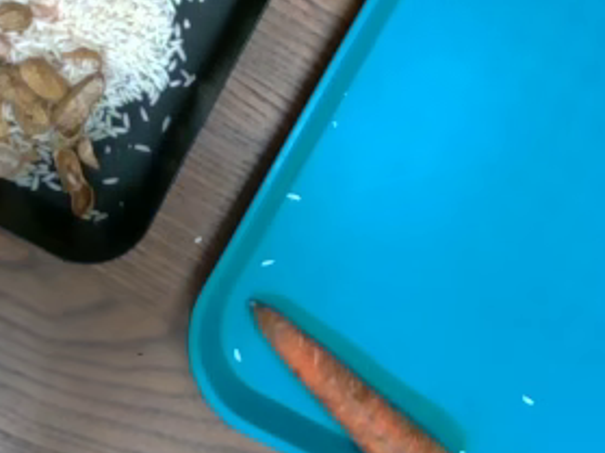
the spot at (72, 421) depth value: 304 mm
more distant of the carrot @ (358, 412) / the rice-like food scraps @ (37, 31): the carrot
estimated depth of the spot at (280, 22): 291 mm
